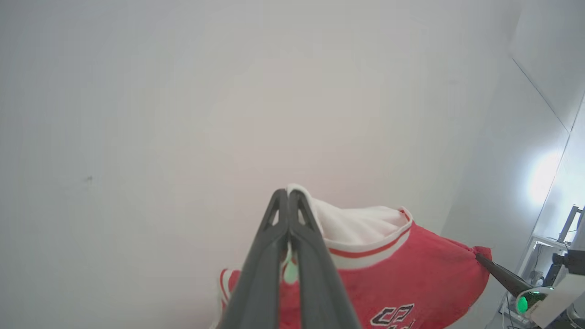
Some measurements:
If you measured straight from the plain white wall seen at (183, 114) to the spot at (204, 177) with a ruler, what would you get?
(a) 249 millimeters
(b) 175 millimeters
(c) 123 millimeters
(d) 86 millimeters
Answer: d
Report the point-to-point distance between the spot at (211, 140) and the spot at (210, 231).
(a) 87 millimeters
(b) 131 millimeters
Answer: b
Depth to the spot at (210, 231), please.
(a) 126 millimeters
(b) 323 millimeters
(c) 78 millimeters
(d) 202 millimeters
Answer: b
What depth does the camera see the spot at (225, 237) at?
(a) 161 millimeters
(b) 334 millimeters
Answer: b
